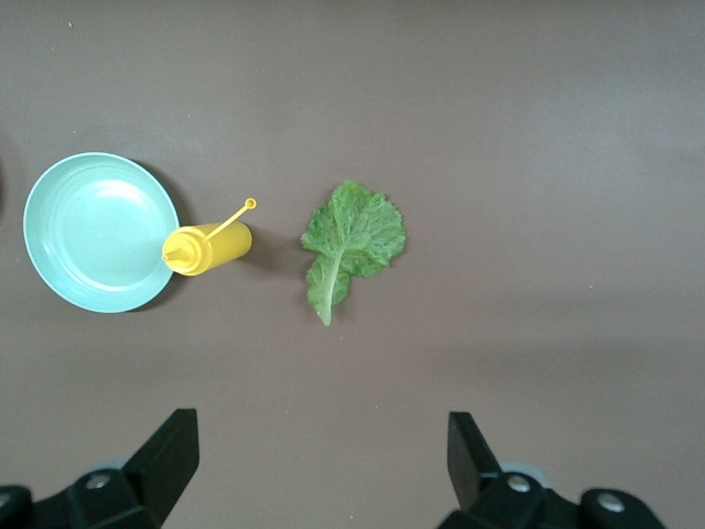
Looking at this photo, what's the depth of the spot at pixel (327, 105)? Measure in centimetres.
roughly 51.5 cm
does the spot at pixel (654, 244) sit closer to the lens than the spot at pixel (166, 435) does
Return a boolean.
false
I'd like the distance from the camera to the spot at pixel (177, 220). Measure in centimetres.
roughly 52.1 cm
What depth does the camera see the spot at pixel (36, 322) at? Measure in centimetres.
roughly 57.1 cm
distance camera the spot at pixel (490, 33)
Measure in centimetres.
roughly 49.7 cm
